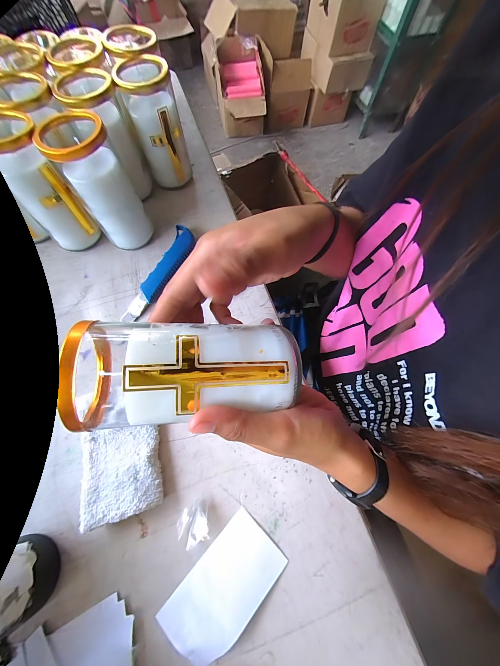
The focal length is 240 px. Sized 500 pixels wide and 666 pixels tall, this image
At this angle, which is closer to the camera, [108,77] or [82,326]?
[82,326]

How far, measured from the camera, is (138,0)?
1.477 m

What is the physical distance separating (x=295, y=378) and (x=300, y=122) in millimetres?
2207

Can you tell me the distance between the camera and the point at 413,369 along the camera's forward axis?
22.4cm

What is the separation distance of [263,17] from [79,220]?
2.195 m

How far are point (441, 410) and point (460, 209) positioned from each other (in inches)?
5.76

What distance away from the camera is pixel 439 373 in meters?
0.194

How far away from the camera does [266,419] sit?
0.497 feet

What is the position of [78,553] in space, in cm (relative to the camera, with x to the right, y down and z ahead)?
(-16.0, 20.6, 22.3)

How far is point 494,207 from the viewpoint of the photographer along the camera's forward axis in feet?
0.467

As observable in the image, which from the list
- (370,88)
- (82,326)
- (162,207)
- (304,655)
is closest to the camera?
(82,326)

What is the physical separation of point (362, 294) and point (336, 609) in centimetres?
31.9

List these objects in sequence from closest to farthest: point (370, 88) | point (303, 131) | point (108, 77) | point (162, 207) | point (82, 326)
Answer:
point (82, 326) < point (108, 77) < point (162, 207) < point (370, 88) < point (303, 131)

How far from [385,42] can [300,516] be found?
233.4cm

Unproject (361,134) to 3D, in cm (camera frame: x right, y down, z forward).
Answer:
(78.7, -139.3, 168.2)

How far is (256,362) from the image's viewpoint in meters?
0.152

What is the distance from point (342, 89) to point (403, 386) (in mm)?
2132

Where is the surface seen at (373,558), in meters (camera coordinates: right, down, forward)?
(0.116, 0.212, 0.226)

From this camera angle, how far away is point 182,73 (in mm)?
1799

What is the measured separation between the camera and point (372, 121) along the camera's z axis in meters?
1.614

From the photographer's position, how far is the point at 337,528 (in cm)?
23.5

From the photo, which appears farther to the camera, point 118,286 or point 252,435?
point 118,286

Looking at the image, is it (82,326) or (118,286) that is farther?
(118,286)
